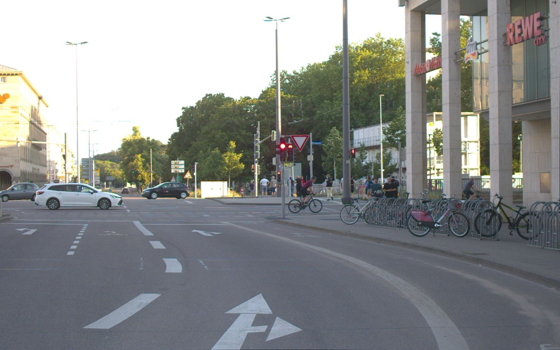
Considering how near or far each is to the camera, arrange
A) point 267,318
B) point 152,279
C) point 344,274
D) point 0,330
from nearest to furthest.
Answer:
point 0,330 → point 267,318 → point 152,279 → point 344,274

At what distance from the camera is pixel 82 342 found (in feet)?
28.0

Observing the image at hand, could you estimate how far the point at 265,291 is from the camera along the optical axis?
41.6 feet

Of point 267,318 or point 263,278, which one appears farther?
point 263,278

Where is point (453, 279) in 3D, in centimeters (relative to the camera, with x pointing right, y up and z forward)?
(259, -158, 1476)

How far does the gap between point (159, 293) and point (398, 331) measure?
3.97m

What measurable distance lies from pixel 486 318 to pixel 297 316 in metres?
1.98

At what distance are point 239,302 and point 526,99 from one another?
105 ft

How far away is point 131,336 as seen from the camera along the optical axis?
8.83 meters

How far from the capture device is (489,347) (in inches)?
335

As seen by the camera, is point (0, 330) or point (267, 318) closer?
point (0, 330)

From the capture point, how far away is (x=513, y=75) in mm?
34859

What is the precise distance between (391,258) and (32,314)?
31.8 ft

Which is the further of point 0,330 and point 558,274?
point 558,274

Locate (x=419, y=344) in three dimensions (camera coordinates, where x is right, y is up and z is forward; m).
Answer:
(1.24, -1.50, 8.72)

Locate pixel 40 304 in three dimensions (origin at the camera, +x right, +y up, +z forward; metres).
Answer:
(-2.65, -1.47, 11.15)

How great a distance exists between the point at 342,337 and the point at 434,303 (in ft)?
9.41

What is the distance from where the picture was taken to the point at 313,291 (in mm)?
12789

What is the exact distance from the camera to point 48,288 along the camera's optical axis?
12.7 m

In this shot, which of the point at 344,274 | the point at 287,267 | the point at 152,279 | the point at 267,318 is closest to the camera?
the point at 267,318

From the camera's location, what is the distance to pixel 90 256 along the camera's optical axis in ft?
59.8

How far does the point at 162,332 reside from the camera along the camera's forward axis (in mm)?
9207

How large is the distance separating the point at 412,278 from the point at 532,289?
1871mm
